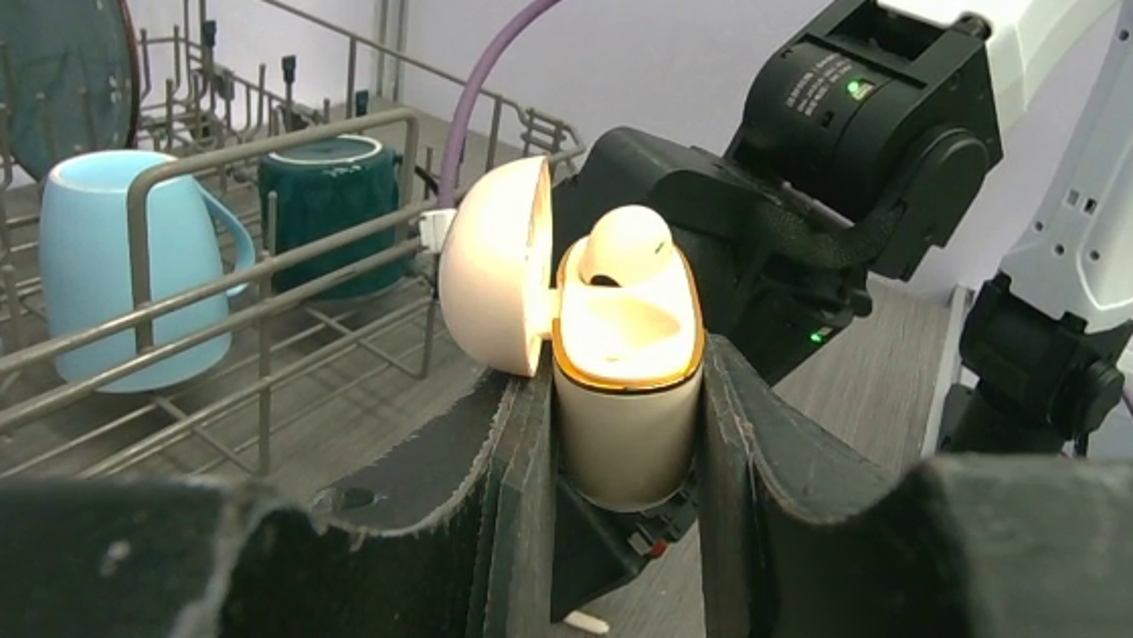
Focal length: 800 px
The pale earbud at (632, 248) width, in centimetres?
1.5
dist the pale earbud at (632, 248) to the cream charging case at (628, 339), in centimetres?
2.0
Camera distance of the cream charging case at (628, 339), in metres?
0.113
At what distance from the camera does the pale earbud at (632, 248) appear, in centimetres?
12.8
